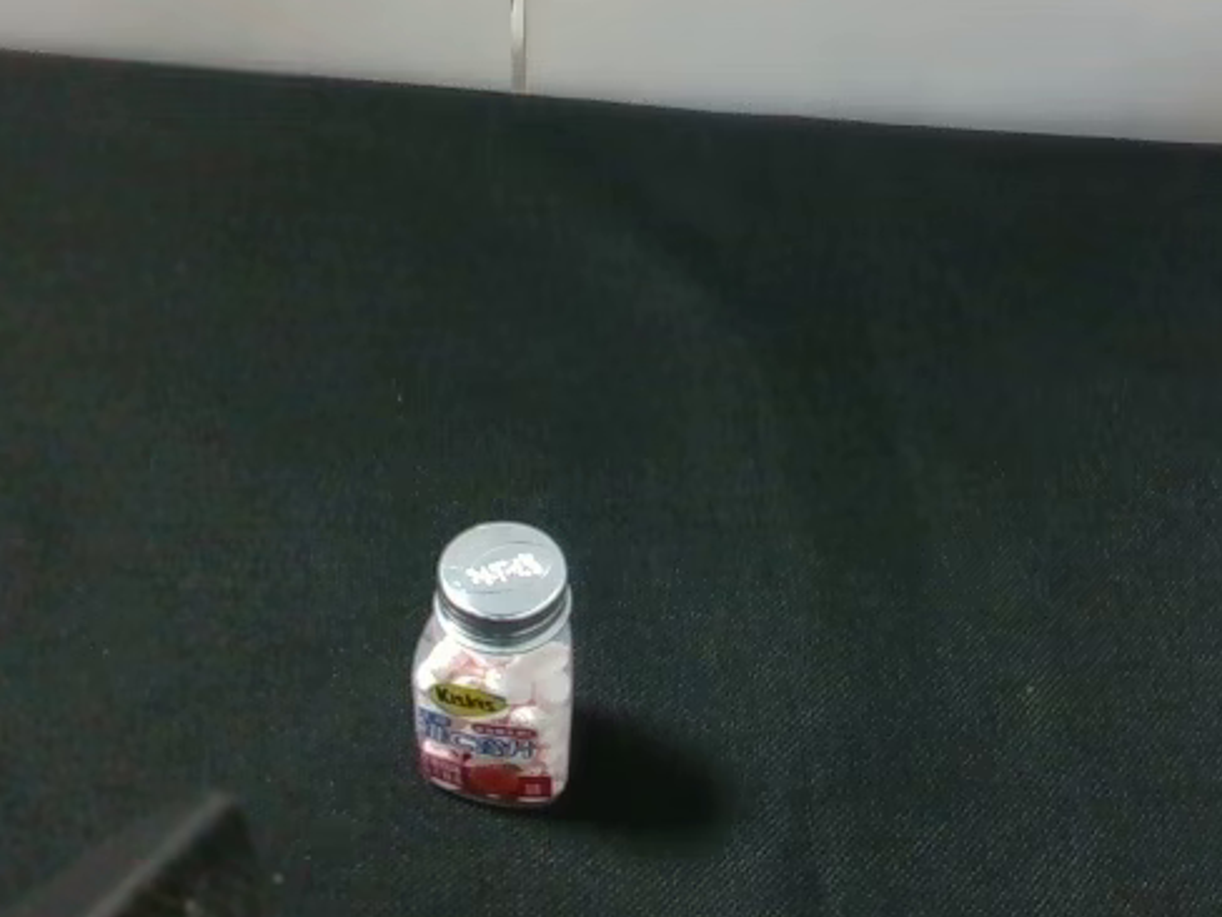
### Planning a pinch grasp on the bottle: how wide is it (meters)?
0.040 m.

